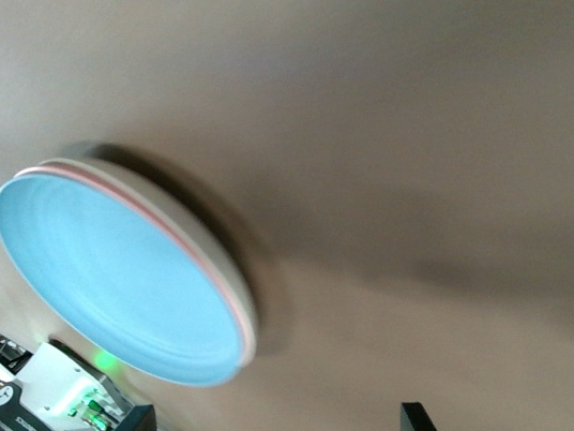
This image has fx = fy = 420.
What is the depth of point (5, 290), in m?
0.645
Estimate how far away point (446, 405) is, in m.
0.265
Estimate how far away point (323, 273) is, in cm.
24.0
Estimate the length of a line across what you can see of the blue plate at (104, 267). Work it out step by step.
Actual span ≈ 20.7 cm
Edge pixels: (0, 189), (236, 370)
Span in pixels = √((236 - 0)² + (370 - 189)²) = 297 px
